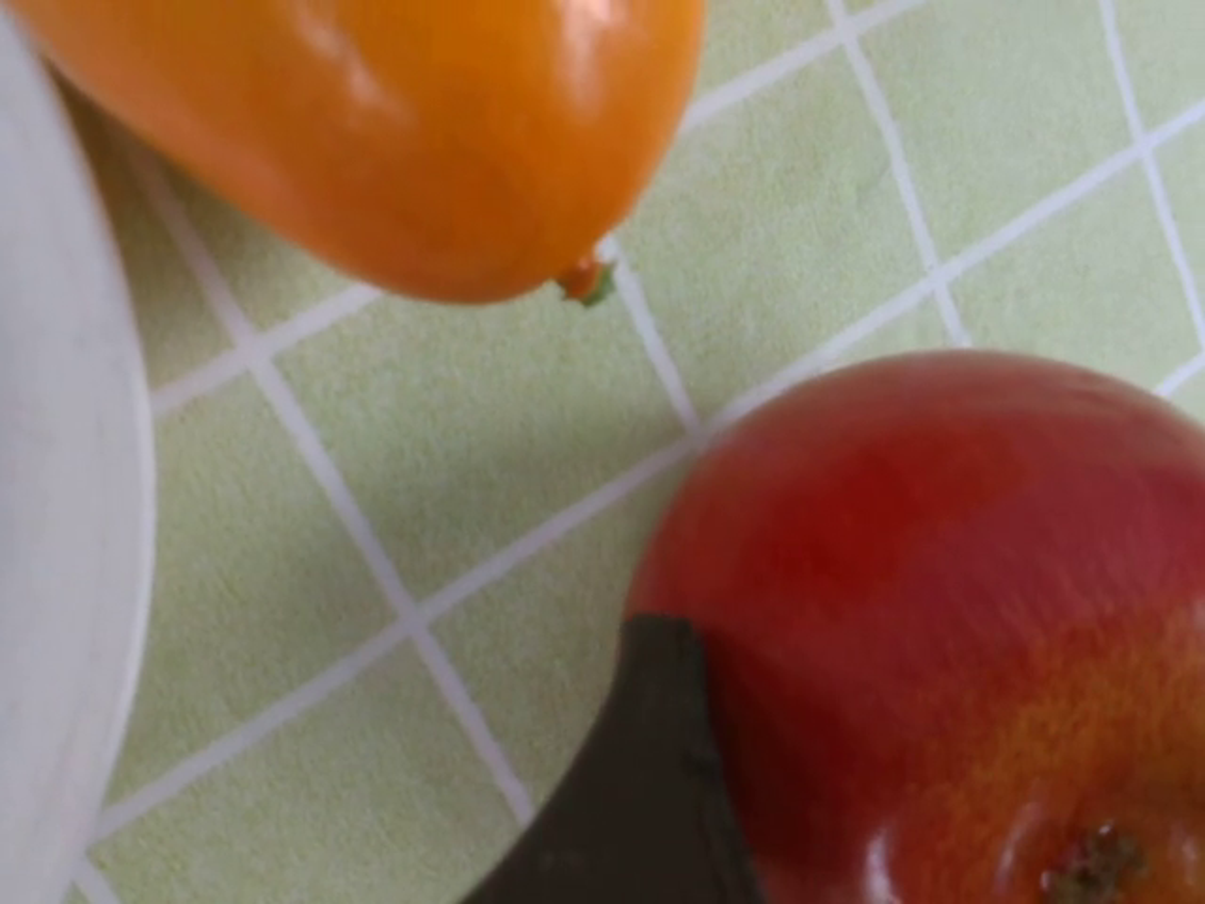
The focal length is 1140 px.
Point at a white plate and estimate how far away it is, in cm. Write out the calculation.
Position in the image: (78, 456)
Opposite edges: (77, 147), (77, 865)
Size in the image = 865 − 147 = 718 px
Real size ≈ 7.3 cm
Depth = focal length × real size ÷ size in the image = 1140 × 7.3 ÷ 718 = 11.6 cm
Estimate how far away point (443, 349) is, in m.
0.147
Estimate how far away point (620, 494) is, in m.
0.159
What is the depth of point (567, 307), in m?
0.153
